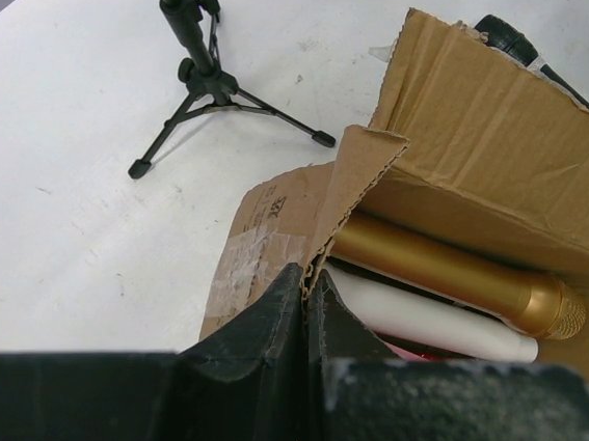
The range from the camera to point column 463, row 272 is 285 mm.
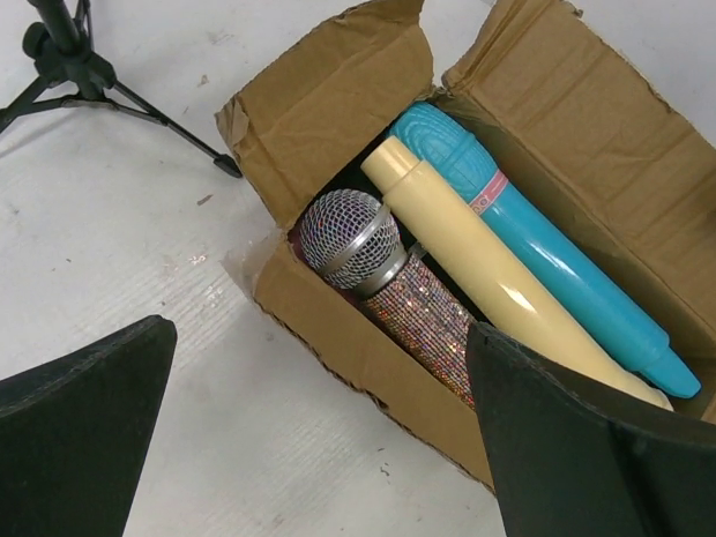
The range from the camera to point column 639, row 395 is 264 mm.
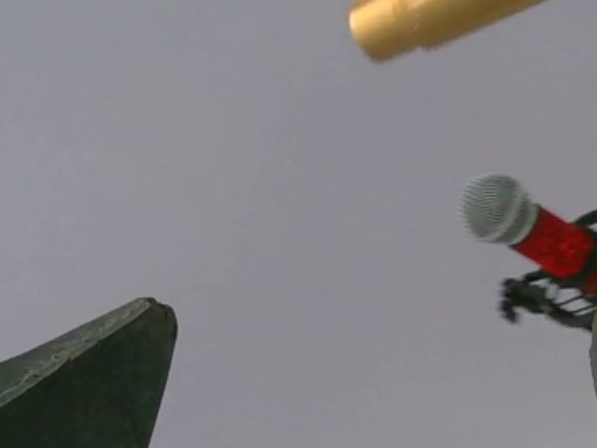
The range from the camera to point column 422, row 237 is 722 mm.
